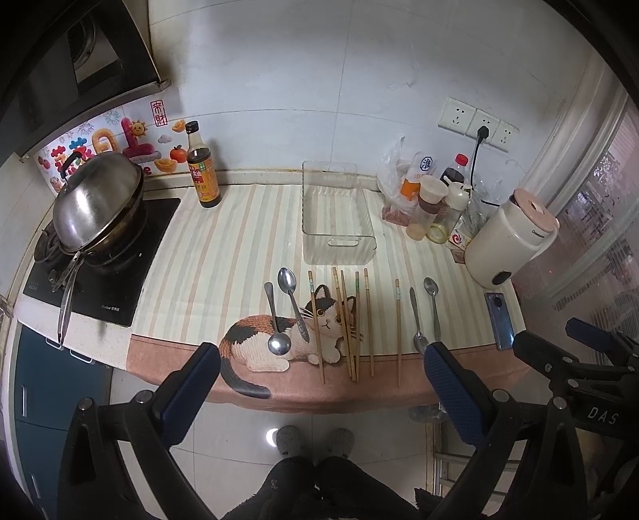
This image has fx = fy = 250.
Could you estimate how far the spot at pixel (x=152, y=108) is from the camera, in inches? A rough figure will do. about 17 in
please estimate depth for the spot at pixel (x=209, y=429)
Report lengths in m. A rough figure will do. about 0.95 m
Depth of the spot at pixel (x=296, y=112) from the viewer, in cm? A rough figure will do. about 50 cm
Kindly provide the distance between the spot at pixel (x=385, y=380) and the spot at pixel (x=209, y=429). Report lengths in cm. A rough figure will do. about 104 cm
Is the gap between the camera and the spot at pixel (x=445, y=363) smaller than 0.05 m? nope
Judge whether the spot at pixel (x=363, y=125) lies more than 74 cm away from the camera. nope
